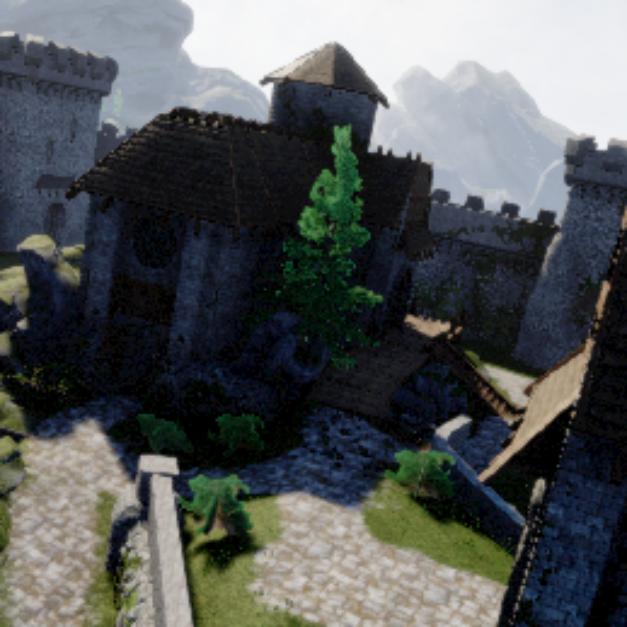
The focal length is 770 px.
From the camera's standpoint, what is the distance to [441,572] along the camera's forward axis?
18.6 metres

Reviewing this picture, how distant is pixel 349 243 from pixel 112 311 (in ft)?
30.8

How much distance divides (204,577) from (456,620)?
5.62m

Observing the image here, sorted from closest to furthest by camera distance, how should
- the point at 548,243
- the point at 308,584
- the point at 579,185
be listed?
the point at 308,584 < the point at 579,185 < the point at 548,243

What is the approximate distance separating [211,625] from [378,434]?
12.0m

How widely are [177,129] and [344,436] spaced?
12832mm

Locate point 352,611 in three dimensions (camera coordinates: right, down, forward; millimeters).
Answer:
(740, 6181, 16231)

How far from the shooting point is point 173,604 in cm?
1520

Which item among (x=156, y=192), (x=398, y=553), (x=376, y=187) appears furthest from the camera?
(x=376, y=187)

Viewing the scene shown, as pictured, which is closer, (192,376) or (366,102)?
(192,376)

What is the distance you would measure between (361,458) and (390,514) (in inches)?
141

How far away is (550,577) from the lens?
12403mm

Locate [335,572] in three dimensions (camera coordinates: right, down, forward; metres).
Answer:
(0.42, 5.83, 17.55)

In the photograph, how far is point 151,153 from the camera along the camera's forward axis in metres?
28.3

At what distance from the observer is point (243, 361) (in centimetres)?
2744

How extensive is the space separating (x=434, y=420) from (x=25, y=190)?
44442 millimetres

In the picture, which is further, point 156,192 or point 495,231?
point 495,231

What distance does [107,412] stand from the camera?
2762cm

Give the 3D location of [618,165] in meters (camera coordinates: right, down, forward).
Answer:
(21.25, -10.41, 56.35)

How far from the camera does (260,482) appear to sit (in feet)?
73.8

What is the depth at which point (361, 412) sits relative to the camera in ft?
92.4

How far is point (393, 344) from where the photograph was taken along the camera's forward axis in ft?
129

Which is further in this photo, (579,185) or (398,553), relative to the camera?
(579,185)
